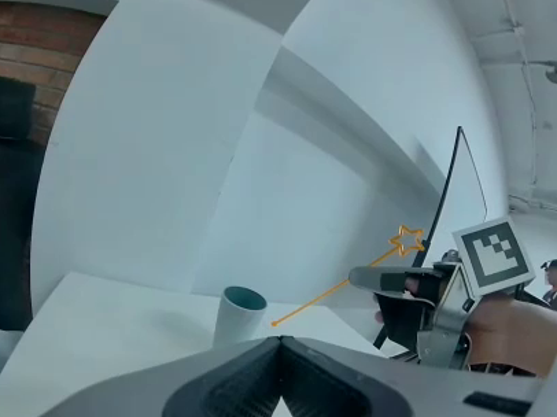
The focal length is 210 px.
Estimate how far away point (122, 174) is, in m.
0.37
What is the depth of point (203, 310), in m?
0.45
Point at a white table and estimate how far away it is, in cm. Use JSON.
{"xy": [96, 317], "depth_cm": 27.9}
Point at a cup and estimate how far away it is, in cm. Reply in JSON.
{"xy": [242, 312], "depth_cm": 30.4}
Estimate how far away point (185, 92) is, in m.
0.37
